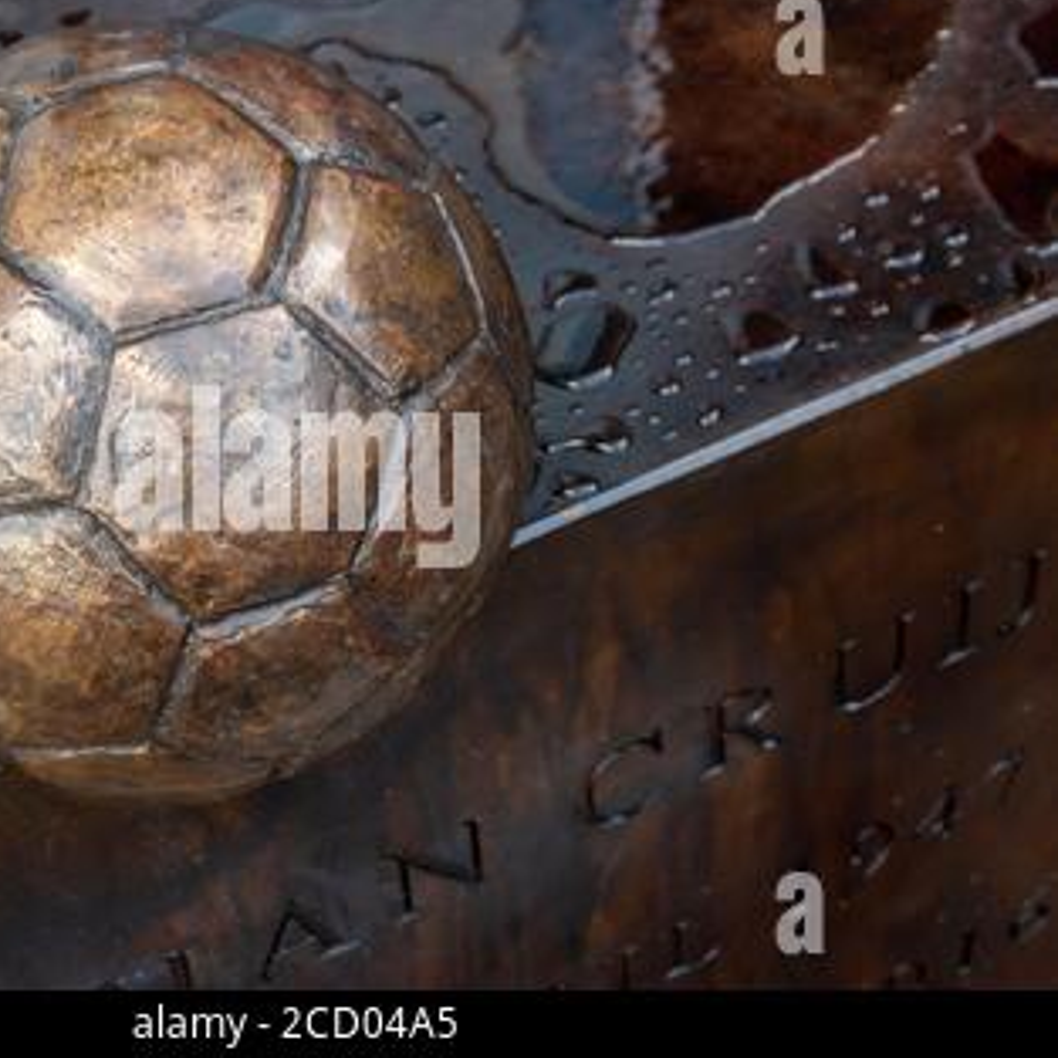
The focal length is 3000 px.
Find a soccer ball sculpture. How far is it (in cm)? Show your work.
Position in the image: (113, 322)
Opposite edges: (86, 789), (187, 38)
Size in the image = sqrt((187 - 86)^2 + (789 - 38)^2) = 758 px
Real size: about 20.3 cm
Depth = focal length * real size / size in the image = 3000 * 20.3 / 758 = 80.3 cm
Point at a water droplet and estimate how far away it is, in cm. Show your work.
Position in the image: (583, 343)
Opposite edges: (542, 376), (620, 309)
Size in the image = sqrt((620 - 542)^2 + (376 - 309)^2) = 103 px
Real size: about 3.4 cm
Depth = focal length * real size / size in the image = 3000 * 3.4 / 103 = 99.0 cm
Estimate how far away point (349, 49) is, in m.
1.086
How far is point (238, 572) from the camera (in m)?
0.794
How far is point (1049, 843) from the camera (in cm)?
116.9
